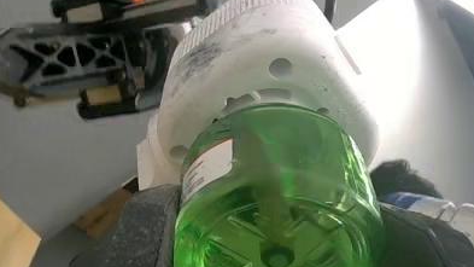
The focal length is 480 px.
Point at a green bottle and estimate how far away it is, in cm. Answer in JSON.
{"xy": [280, 242], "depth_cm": 9.4}
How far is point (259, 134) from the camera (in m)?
0.10
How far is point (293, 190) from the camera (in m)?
0.09
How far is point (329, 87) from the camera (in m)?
0.12
